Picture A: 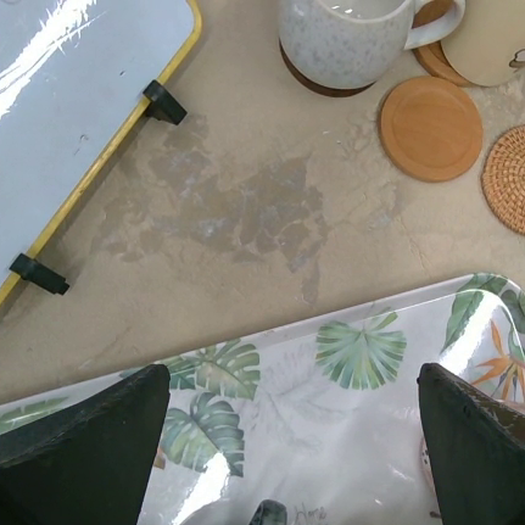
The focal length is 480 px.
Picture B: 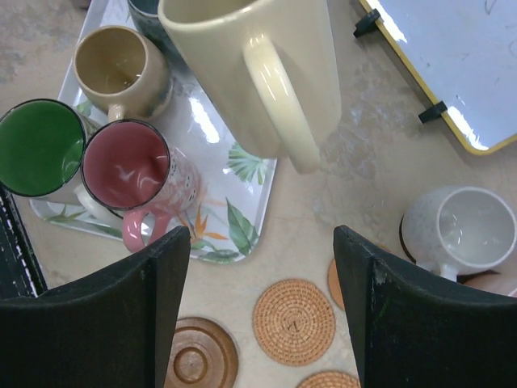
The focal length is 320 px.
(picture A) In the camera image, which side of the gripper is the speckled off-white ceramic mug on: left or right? right
